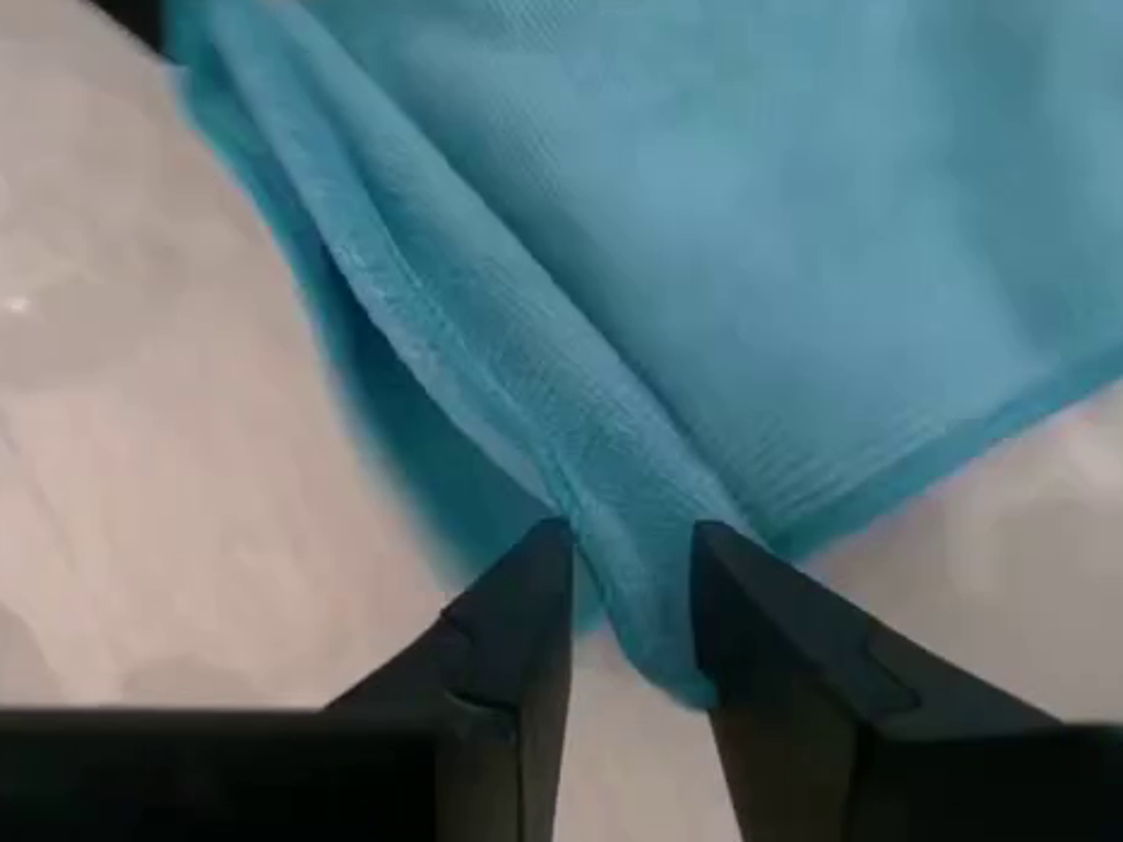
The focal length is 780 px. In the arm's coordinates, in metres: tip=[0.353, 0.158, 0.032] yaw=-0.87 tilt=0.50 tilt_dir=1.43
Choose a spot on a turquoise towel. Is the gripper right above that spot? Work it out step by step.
Turquoise towel: pixel (756, 227)
Spot straight below the gripper: (668, 528)
Gap right in the picture ~ 0.012 m
Gap up in the picture ~ 0.053 m
Picture right, in the arm's axes = (cos(yaw), sin(yaw)) = (cos(-0.87), sin(-0.87)) = (0.645, -0.764)
Picture up, in the arm's axes = (-sin(yaw), cos(yaw)) = (0.764, 0.645)
Move = gap right * picture right + gap up * picture up = 0.012 * (0.645, -0.764) + 0.053 * (0.764, 0.645) = (0.048, 0.025) m
Target = tip + move = (0.353, 0.158) + (0.048, 0.025) = (0.401, 0.183) m
Distance to move = sqrt(0.048**2 + 0.025**2) = 0.054 m
Lined up (within 0.02 m)? 0.054 >= 0.02, so no
